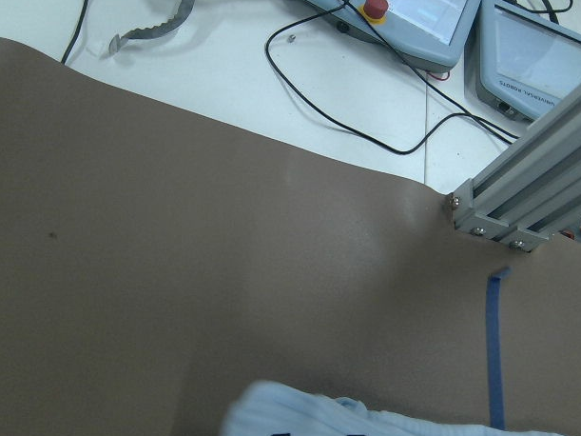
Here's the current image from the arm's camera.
**Question:** Determine the distance from the surface at x=261, y=388 to the surface at x=344, y=128. (in centimeters)
**Answer:** 33.2

**Question:** what's the real distance the surface at x=438, y=392 to the surface at x=188, y=120
(in centimeters)
**Answer:** 23.7

**Question:** Am I right that the surface at x=438, y=392 is closer to the camera than the surface at x=261, y=388, or not?
**Answer:** Nope.

**Question:** What distance separates the surface at x=348, y=103 from the camera? (in centimeters)
**Answer:** 51.4

**Question:** How far is it from the surface at x=280, y=426 over to the surface at x=348, y=103? (in centimeters)
**Answer:** 38.4

**Question:** distance camera the surface at x=344, y=128
(in centimeters)
**Answer:** 49.0

